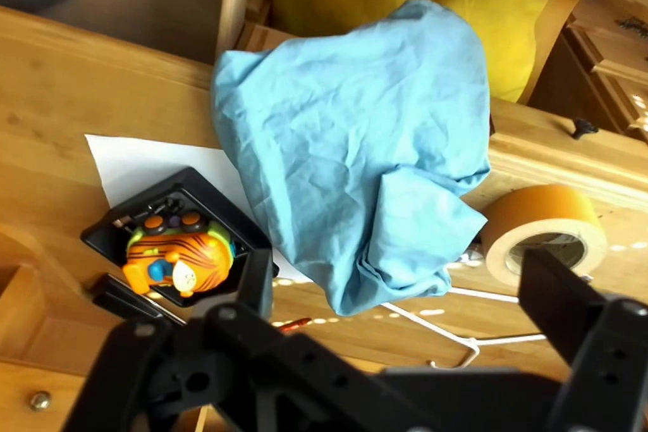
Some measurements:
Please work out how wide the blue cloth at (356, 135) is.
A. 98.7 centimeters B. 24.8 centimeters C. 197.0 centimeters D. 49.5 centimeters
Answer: B
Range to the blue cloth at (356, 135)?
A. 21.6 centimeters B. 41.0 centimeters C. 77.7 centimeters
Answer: B
